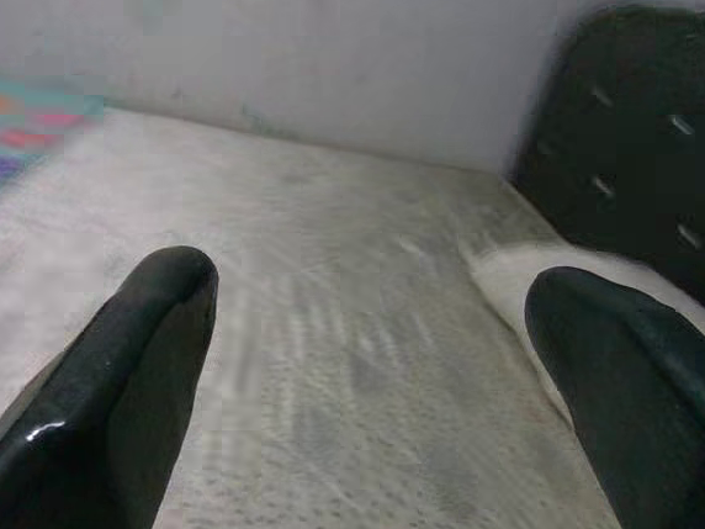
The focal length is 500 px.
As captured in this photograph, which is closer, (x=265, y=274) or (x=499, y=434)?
(x=499, y=434)

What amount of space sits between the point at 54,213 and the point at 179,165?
1.144 feet

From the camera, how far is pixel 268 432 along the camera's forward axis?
569mm

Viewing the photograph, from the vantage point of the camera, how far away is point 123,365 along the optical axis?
0.212 ft

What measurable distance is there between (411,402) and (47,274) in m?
0.550

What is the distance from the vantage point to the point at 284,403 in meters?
0.611

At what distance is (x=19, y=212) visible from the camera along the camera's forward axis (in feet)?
2.754

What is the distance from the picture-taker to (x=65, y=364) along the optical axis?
64mm

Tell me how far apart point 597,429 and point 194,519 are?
1.558 feet

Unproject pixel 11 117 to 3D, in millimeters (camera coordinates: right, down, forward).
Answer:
(-812, -349, 1159)

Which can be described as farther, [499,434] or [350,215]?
[350,215]

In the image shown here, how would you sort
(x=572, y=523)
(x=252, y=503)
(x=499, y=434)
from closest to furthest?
(x=252, y=503) → (x=572, y=523) → (x=499, y=434)

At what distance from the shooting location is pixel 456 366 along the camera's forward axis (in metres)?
0.758

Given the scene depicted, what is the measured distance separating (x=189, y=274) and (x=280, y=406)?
0.547 meters

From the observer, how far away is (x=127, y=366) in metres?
0.065

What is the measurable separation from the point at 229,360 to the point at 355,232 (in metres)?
0.490

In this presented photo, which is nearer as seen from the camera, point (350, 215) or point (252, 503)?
point (252, 503)

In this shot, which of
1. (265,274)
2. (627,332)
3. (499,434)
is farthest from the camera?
(265,274)

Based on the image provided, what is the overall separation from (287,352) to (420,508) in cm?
26.5

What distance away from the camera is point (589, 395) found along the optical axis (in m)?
0.084

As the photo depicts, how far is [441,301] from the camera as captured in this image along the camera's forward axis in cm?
91.1

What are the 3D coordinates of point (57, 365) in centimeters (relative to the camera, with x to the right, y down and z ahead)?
(-3.9, 1.3, 6.5)

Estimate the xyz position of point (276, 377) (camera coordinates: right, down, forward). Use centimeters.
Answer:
(-9.8, 14.6, 64.5)
